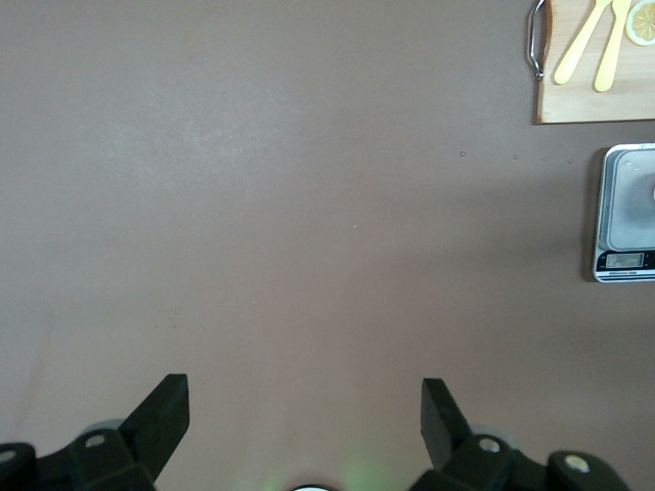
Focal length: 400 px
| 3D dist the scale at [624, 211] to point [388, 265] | 13 inches |
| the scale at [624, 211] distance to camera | 22 inches |
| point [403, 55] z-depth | 22 inches |
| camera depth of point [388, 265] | 24 inches |
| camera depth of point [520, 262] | 24 inches |
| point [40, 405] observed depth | 27 inches |
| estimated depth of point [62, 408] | 27 inches |
